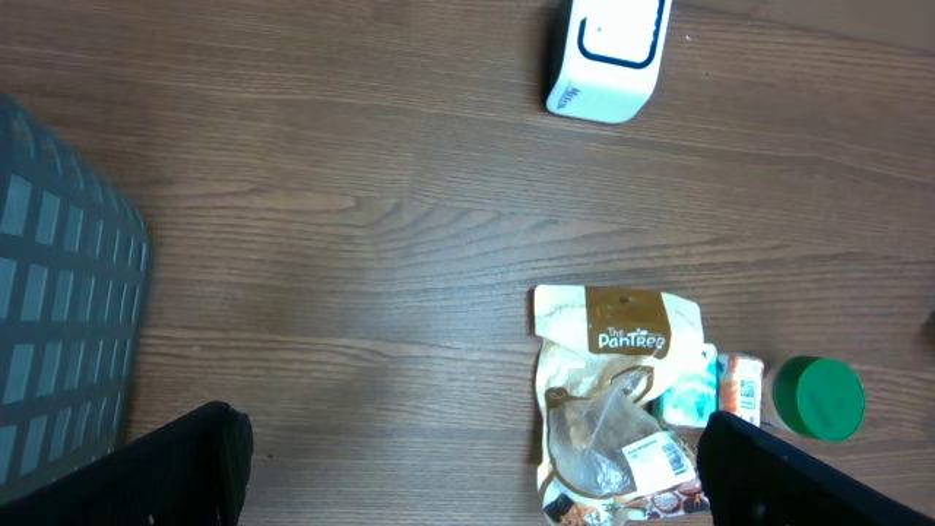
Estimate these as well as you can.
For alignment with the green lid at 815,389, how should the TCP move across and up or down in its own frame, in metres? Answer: The sideways and vertical offset from the gripper's axis to the green lid at 815,389 is 0.279 metres to the right and 0.184 metres down.
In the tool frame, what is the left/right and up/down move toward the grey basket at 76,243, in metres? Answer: It's 0.212 metres to the left and 0.029 metres down.
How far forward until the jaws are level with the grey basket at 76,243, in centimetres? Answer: 16.2 centimetres ahead.
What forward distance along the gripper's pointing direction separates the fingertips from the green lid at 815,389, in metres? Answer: The green lid at 815,389: 0.225 metres.
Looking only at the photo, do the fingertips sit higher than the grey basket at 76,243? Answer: No.
